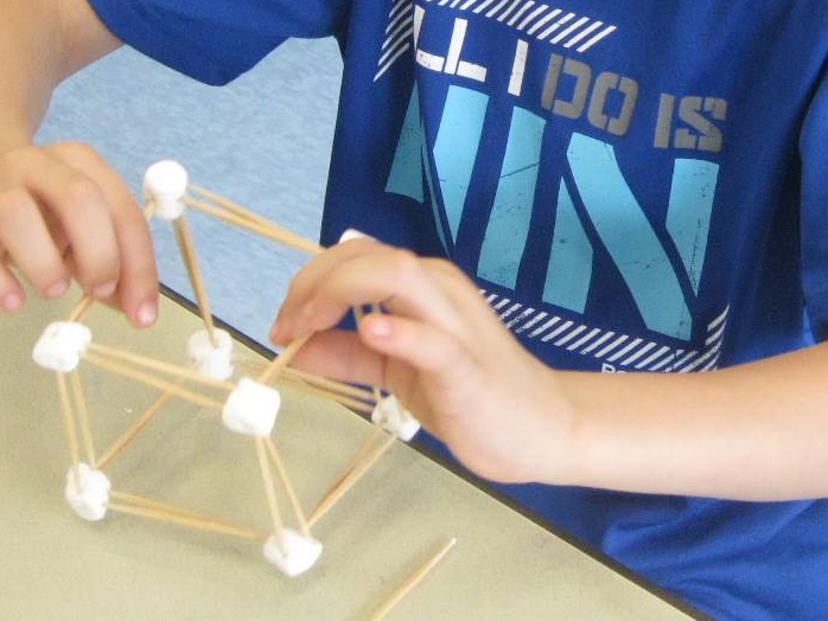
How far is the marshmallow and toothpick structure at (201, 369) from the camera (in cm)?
61.3
